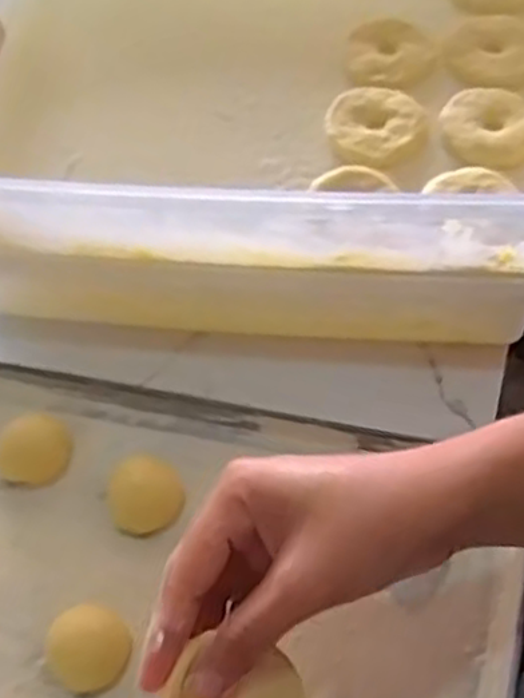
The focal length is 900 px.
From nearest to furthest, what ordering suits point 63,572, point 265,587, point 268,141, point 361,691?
1. point 265,587
2. point 361,691
3. point 63,572
4. point 268,141

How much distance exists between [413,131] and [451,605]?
0.268 m

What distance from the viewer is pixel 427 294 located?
501 mm

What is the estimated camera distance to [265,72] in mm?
584

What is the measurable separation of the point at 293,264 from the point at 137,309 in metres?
0.113

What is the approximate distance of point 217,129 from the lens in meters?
0.565

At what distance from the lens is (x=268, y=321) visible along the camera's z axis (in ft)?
1.792

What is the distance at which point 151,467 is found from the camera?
0.498 metres

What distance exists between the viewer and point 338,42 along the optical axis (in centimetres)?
58.7

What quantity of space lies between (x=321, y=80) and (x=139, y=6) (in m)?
0.151

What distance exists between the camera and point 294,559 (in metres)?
0.316

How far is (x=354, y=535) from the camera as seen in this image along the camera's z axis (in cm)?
31.9

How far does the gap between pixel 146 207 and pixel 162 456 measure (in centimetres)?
14.2

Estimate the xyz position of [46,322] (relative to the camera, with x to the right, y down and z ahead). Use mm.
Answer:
(-137, -16, 583)

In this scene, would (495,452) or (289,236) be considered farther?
(289,236)

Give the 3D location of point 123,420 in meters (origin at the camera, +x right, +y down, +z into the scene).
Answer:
(-0.082, 0.043, 0.540)

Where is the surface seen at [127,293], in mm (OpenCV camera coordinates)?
(-79, -32, 544)

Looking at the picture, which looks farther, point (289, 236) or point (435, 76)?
point (435, 76)

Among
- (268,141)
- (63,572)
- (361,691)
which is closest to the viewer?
(361,691)

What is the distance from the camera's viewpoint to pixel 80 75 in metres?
0.593

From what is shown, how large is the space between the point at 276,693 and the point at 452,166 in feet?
1.033

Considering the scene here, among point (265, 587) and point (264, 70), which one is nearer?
point (265, 587)

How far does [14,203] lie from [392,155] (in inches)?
8.19
